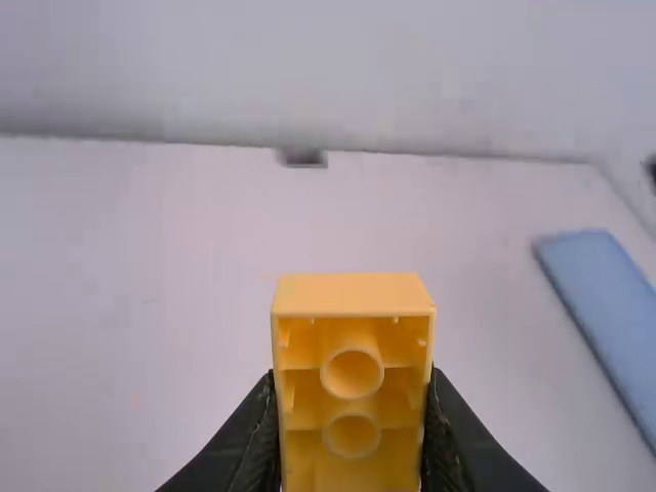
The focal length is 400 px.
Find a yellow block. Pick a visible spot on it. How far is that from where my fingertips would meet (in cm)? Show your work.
Where the fingertips would meet: at (338, 395), depth ≈ 9.5 cm
Yellow block: at (354, 297), depth ≈ 8.4 cm
Ahead = object depth − fingertip depth = 8.4 − 9.5 = -1.1 cm
Right of the fingertips ≈ 0.3 cm
Down from the fingertips ≈ -2.4 cm
Total distance = √(ahead² + right² + down²) = √((-1.1)² + 0.3² + (-2.4)²) = 2.7 cm
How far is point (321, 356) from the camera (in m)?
0.081
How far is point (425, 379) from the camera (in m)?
0.084
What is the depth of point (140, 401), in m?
0.292
